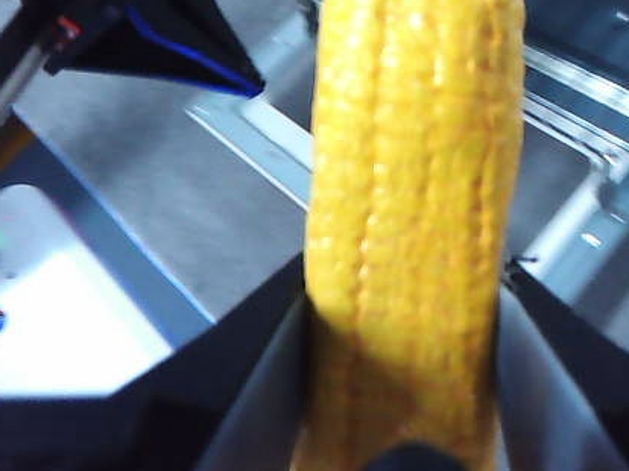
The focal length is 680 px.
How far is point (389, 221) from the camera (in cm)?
10.3
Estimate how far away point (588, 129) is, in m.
0.435
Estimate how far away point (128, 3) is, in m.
0.307
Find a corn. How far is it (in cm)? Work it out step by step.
Location: (420, 64)
Edges: (315, 157), (515, 171)
Span in the image = √((515 - 315)² + (171 - 157)²) = 200 px
Physical span ≈ 3.1 cm
Distance = focal length × physical span / span in the image = 680 × 3.1 / 200 = 10.5 cm
